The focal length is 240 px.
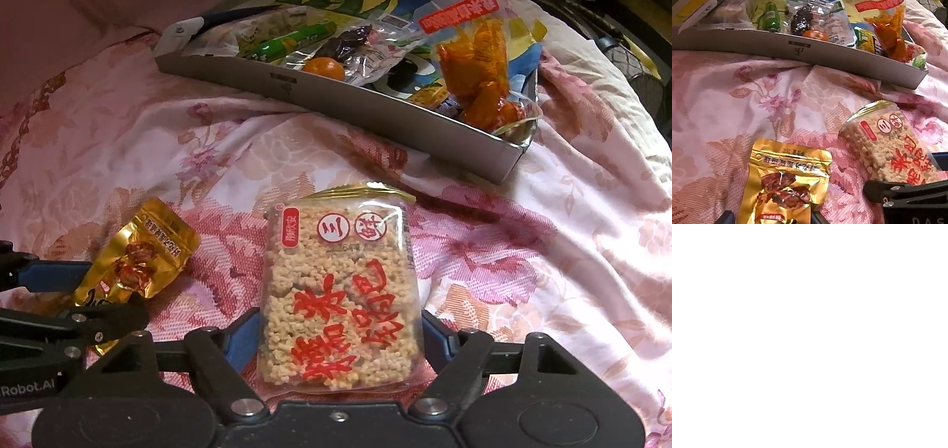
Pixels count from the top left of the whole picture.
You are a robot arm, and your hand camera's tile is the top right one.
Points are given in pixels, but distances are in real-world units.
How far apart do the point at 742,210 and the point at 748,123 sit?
0.253ft

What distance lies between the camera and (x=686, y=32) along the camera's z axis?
0.745 feet

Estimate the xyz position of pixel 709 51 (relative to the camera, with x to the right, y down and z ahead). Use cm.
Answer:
(-11.0, -7.4, 24.7)

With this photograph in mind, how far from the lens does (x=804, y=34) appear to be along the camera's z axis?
268 mm

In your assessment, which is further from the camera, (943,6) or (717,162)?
(943,6)

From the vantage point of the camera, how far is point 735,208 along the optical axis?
141mm

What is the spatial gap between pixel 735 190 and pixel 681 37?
18.8cm

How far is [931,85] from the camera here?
1.131 ft

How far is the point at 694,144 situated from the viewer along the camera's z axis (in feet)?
0.548

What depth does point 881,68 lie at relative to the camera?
276 mm

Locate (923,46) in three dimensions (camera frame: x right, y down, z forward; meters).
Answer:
(0.204, -0.126, 0.377)

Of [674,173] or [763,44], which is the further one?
[763,44]

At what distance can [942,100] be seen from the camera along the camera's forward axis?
33.9 cm

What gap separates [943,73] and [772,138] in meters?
0.343

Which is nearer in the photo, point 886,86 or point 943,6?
point 886,86

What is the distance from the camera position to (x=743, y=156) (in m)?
0.172

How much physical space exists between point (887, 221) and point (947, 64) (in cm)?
35.0
